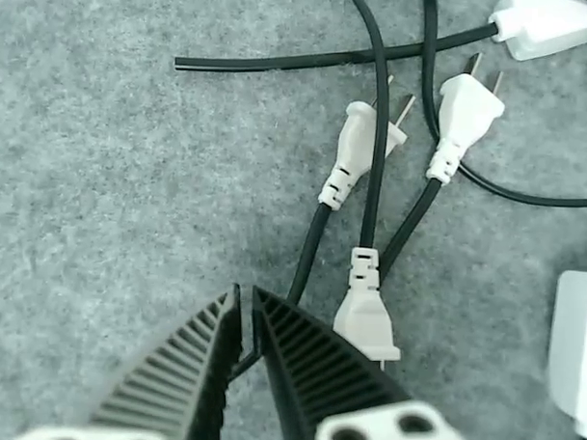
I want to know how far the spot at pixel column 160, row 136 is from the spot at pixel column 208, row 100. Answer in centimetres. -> Roughly 2.0 cm in a straight line.
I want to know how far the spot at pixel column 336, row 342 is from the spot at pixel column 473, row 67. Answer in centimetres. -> Roughly 10.2 cm in a straight line.
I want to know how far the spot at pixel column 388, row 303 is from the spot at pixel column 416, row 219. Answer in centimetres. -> Roughly 2.9 cm in a straight line.
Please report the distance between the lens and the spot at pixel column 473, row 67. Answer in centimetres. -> The camera is 14.4 cm from the spot at pixel column 473, row 67.
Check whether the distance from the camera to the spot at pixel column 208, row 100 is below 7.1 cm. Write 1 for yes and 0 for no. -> 0
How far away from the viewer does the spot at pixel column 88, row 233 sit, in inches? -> Around 5.3 in.
